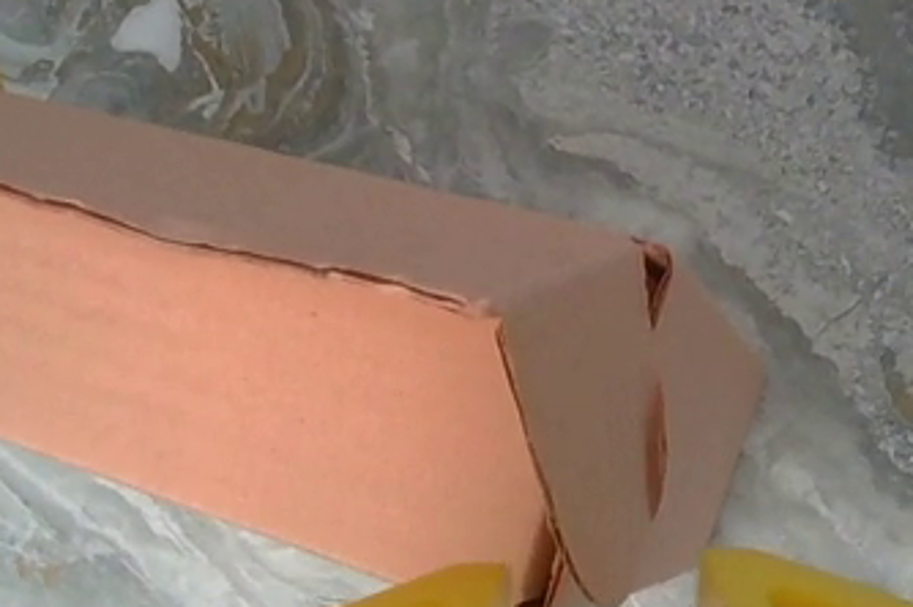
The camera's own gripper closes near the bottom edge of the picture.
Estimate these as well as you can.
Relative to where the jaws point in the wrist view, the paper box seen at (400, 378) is 1.5 cm up.
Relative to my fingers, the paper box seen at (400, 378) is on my left.
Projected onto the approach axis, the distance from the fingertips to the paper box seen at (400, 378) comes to 1.3 cm.
